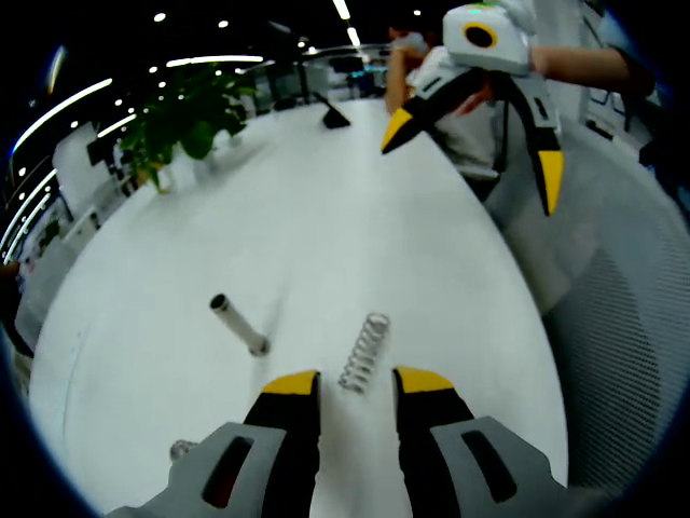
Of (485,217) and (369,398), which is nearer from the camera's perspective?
(369,398)

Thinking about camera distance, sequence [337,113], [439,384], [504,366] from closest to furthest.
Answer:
[439,384] → [504,366] → [337,113]

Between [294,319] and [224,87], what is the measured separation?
0.506 meters

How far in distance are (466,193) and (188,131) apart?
1.663ft

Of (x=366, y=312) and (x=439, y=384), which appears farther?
(x=366, y=312)

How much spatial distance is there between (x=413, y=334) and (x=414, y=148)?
38.5 centimetres

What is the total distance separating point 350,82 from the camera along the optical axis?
373.2cm

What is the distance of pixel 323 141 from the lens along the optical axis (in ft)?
1.600

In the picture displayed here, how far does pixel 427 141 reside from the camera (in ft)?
1.430

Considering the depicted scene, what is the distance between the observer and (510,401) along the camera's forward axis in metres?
0.099

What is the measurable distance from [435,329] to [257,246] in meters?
0.189

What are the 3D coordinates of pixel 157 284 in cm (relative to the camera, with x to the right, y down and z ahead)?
(-23.8, 2.4, 20.5)

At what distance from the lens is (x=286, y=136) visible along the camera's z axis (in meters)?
0.600

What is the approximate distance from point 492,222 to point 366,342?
7.66 inches

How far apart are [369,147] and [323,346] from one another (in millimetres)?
405

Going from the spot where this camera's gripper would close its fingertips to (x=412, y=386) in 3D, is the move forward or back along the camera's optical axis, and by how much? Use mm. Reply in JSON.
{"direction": "back", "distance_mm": 31}

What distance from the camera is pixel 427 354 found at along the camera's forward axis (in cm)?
13.4

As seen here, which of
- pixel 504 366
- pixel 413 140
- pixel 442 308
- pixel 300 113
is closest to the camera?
pixel 504 366

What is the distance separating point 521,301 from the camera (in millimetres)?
148

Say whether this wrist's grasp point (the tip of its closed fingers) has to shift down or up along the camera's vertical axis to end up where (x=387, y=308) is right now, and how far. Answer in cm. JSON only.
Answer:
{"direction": "up", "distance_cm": 2.7}

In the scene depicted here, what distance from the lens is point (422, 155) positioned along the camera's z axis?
36.9cm

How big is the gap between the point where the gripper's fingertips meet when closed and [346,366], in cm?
1.5

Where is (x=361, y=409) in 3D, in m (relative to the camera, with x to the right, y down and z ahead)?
(0.006, 0.084, 0.114)

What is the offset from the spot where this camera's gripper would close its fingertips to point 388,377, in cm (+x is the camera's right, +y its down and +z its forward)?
(1.9, 1.0, 1.1)

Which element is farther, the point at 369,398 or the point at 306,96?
the point at 306,96

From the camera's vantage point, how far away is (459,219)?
0.745 ft

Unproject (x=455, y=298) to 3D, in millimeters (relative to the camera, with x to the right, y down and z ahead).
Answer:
(79, 26, 160)
